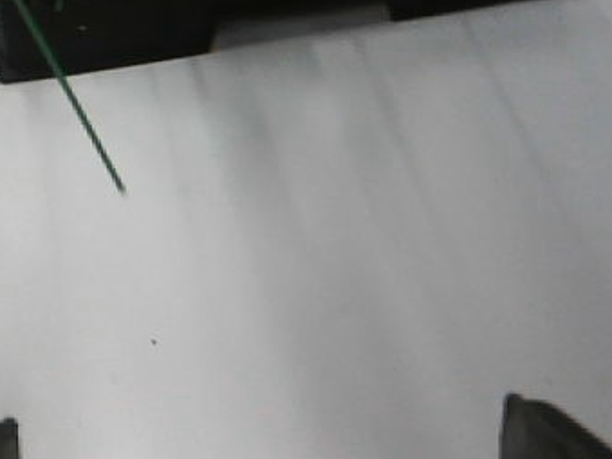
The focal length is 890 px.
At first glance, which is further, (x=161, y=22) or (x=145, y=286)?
(x=161, y=22)

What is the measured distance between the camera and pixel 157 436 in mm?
297

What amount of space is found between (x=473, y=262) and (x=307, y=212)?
0.07m

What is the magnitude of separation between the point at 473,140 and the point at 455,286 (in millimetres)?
72

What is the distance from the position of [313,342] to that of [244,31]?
0.504 ft

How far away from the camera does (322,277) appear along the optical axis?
1.104 ft

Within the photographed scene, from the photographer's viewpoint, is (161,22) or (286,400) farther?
(161,22)

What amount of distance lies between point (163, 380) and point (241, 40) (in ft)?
0.54

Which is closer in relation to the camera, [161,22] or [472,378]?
[472,378]

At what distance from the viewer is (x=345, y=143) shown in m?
0.37

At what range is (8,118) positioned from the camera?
0.36 meters

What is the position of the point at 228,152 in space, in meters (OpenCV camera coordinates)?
(-0.032, -0.031, 0.363)

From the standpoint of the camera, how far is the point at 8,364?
0.30 metres

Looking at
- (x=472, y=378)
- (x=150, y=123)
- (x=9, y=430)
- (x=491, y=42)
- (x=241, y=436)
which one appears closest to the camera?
(x=9, y=430)

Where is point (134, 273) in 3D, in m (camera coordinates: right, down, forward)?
(-0.064, 0.017, 0.328)

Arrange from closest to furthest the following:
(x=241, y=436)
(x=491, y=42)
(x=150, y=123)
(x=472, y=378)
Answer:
(x=241, y=436)
(x=472, y=378)
(x=150, y=123)
(x=491, y=42)

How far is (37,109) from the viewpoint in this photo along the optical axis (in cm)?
36.4

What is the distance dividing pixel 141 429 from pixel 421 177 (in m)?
0.15

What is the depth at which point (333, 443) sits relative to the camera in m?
0.30

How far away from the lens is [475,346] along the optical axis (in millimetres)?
328

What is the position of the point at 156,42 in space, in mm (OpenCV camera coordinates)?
(-65, -80, 380)

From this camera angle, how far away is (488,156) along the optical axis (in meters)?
0.38

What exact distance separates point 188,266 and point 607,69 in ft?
0.69
